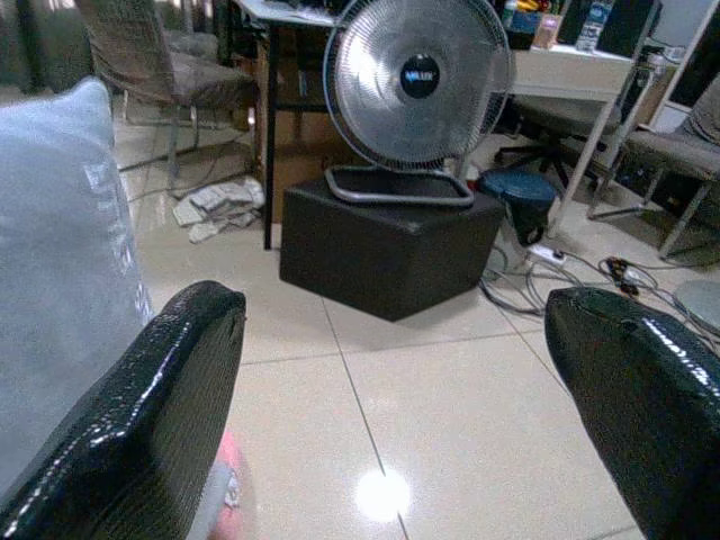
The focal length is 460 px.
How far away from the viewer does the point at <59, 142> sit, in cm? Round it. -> The point at <59, 142> sits about 28 centimeters away.
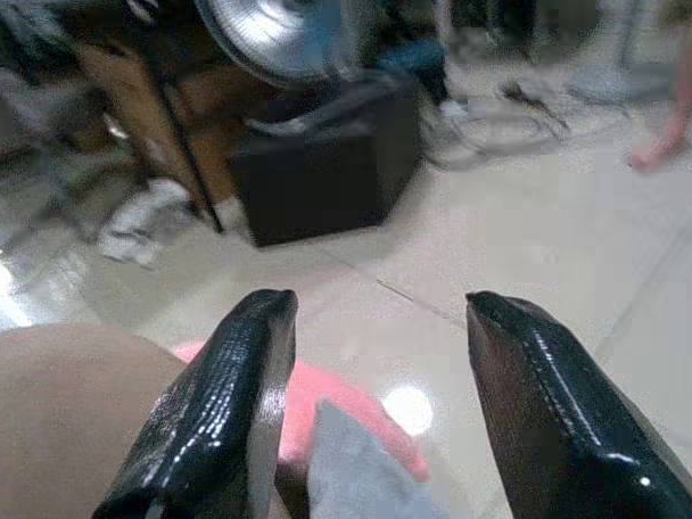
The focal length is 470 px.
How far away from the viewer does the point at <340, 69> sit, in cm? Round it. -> The point at <340, 69> sits about 117 centimeters away.
